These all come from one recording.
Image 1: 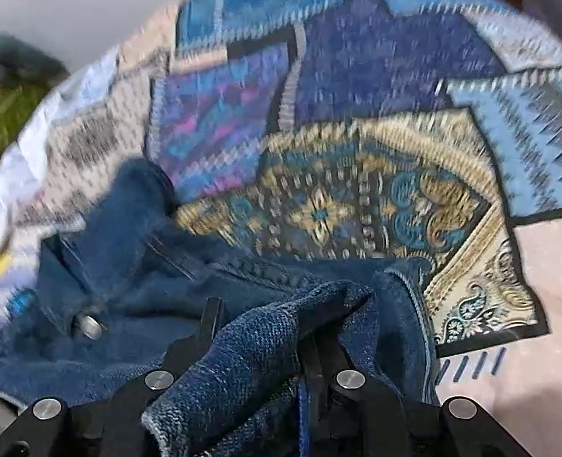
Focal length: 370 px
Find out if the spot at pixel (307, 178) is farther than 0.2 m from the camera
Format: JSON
{"result": true}
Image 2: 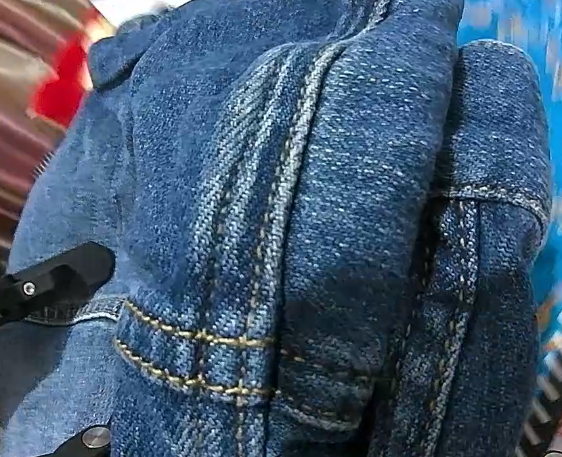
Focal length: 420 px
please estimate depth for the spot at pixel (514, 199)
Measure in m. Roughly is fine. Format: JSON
{"result_m": 0.07}
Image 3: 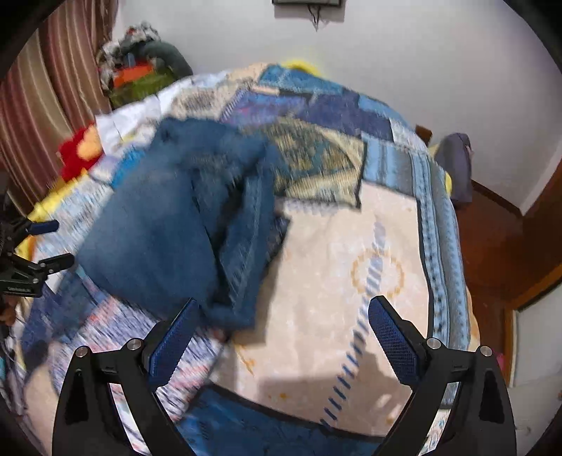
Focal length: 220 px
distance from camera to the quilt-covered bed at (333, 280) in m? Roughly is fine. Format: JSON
{"result_m": 0.20}
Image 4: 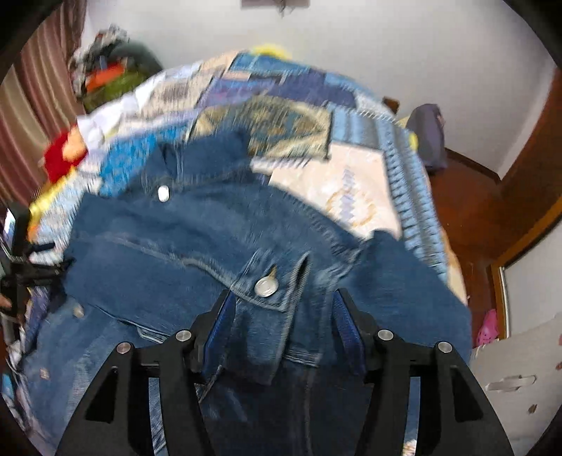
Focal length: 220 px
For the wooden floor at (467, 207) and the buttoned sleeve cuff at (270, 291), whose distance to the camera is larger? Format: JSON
{"result": "wooden floor"}
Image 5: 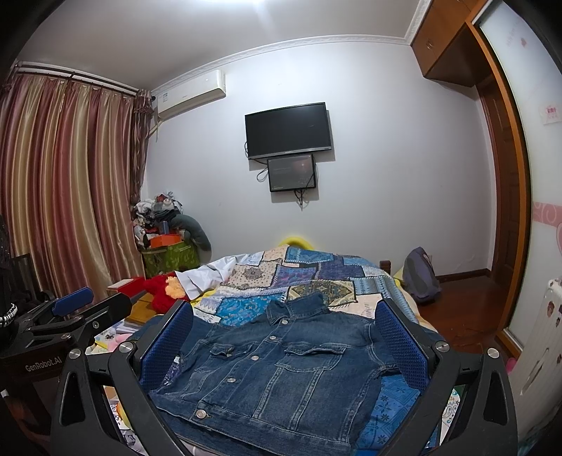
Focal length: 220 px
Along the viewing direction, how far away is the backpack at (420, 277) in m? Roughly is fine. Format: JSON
{"result_m": 1.53}
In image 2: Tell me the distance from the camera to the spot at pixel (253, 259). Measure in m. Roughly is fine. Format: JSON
{"result_m": 0.07}
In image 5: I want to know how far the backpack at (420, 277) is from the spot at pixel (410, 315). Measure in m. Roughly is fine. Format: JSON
{"result_m": 1.26}
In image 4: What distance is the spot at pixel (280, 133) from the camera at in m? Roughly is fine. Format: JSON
{"result_m": 0.32}
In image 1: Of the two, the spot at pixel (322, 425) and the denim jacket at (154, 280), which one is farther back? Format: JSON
{"result": "denim jacket at (154, 280)"}
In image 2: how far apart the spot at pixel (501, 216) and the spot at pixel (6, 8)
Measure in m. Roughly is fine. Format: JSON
{"result_m": 1.87}
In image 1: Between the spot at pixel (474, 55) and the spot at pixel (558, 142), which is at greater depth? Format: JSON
{"result": "spot at pixel (474, 55)"}
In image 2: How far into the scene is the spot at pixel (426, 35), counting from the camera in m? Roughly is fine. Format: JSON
{"result_m": 0.09}
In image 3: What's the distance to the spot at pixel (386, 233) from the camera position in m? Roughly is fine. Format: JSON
{"result_m": 0.23}
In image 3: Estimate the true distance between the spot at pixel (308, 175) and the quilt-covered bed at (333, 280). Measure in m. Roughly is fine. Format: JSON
{"result_m": 0.15}
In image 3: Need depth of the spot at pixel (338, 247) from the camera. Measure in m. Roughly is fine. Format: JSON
{"result_m": 0.22}
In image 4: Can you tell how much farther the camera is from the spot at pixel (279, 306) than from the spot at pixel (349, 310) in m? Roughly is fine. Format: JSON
{"result_m": 0.06}
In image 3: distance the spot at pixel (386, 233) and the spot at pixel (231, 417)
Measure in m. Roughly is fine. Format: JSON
{"result_m": 0.24}
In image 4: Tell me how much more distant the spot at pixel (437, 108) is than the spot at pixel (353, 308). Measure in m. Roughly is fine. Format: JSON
{"result_m": 0.88}
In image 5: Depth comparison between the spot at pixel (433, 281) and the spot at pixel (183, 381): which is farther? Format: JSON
{"result": "spot at pixel (433, 281)"}
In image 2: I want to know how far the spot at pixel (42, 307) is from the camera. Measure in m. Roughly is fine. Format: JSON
{"result_m": 0.16}
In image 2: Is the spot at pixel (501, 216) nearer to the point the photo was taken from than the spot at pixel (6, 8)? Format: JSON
{"result": true}
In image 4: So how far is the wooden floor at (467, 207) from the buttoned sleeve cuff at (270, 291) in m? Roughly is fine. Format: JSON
{"result_m": 1.56}
